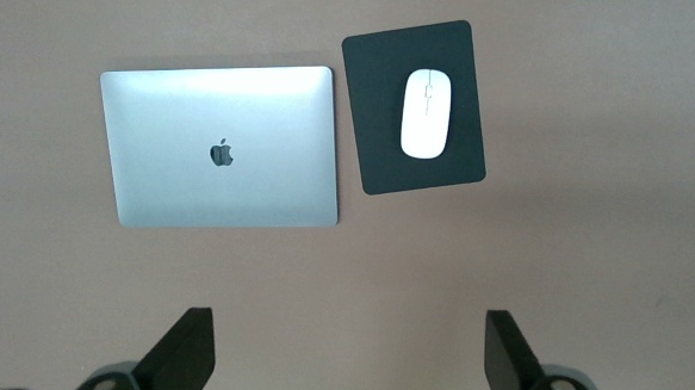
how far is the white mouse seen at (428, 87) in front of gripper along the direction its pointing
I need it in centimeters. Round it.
41 centimeters
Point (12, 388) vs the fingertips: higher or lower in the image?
lower
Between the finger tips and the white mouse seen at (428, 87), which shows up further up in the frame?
the white mouse seen at (428, 87)
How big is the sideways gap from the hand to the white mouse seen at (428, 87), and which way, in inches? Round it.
3 inches to the right
